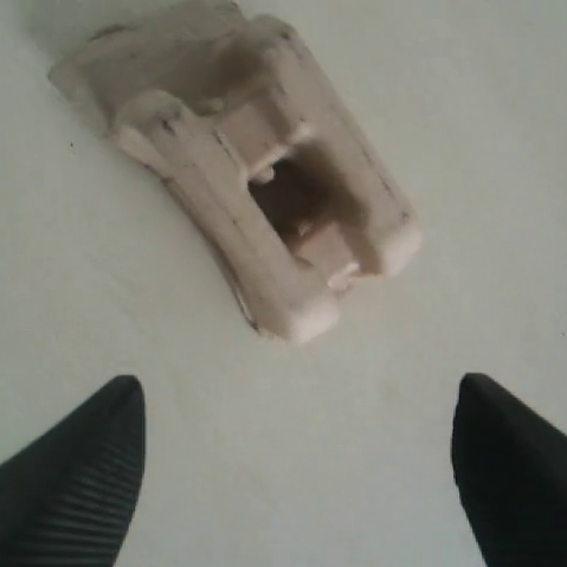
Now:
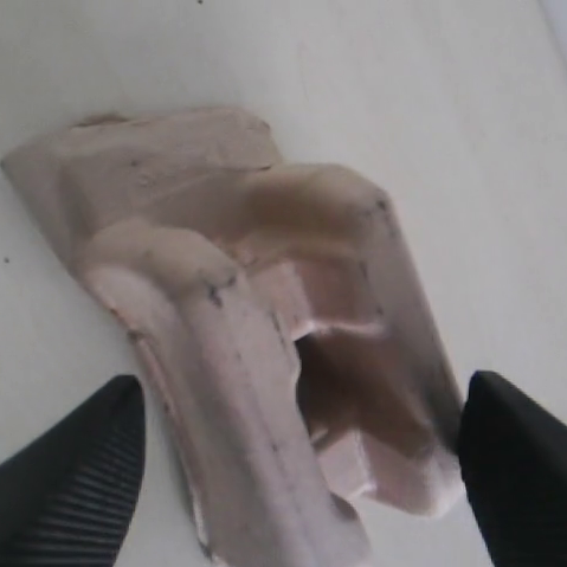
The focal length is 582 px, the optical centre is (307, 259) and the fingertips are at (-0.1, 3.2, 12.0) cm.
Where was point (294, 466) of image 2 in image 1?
[253, 234]
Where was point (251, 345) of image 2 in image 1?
[202, 156]
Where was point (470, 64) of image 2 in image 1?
out of view
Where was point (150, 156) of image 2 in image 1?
[143, 47]
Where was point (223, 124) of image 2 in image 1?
[193, 10]
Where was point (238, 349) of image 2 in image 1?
[193, 160]
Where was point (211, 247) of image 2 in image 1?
[170, 97]
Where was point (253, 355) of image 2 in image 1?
[205, 163]
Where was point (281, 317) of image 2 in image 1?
[222, 135]
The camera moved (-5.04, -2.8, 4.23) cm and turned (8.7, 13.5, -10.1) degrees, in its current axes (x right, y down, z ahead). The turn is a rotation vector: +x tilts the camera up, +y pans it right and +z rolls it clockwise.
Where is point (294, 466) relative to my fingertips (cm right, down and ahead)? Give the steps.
In image 1: (253, 234)
Lens distortion: small
With the camera's turn undone = (253, 234) rotated by (-8.7, -13.5, 10.1) degrees = (106, 301)
Parallax in x = 106 - 294 = -188 px
Pixels from centre = 106 - 307 = -201 px
Depth = (focal length * move right - pixels from centre * move ahead) / parallax = (582 * (-5.04) - (-201) * 4.23) / (-188) = (-2933.28 - (-850.23)) / (-188) = -2083.05 / (-188) = 11.1 cm
Right of the camera = (x - centre x) * depth / focal length = (294 - 307) * 11.1 / 582 = -0.2 cm
Down from the camera = (y - centre y) * depth / focal length = (466 - 259) * 11.1 / 582 = 3.9 cm
From the fingertips = (right, down, depth) - fingertips = (-0.2, 3.9, 11.1) - (-0.1, 3.2, 12.0) = (-0.1, 0.7, -0.9) cm
Between the fingers? yes
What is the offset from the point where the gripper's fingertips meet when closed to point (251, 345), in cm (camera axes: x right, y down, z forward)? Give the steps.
In image 1: (202, 156)
Lens distortion: small
With the camera's turn undone = (202, 156) rotated by (-8.7, -13.5, 10.1) degrees = (69, 211)
Parallax in x = 69 - 251 = -182 px
Pixels from centre = 69 - 307 = -238 px
Depth = (focal length * move right - pixels from centre * move ahead) / parallax = (582 * (-5.04) - (-238) * 4.23) / (-182) = (-2933.28 - (-1006.74)) / (-182) = -1926.54 / (-182) = 10.6 cm
Right of the camera = (x - centre x) * depth / focal length = (251 - 307) * 10.6 / 582 = -1.0 cm
Down from the camera = (y - centre y) * depth / focal length = (345 - 259) * 10.6 / 582 = 1.6 cm
From the fingertips = (right, down, depth) - fingertips = (-1.0, 1.6, 10.6) - (-0.1, 3.2, 12.0) = (-0.9, -1.6, -1.4) cm
Between the fingers? no
